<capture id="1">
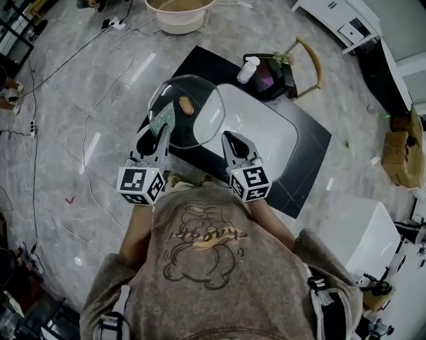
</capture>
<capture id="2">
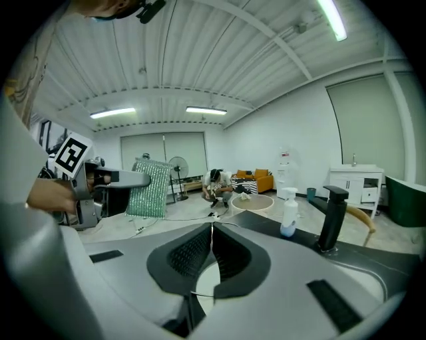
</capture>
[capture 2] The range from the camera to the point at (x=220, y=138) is 4.5 m.
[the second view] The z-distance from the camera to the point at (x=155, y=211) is 0.2 m.
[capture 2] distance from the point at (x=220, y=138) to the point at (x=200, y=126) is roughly 1.0 m
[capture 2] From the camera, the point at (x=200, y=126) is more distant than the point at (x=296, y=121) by 2.2 m.
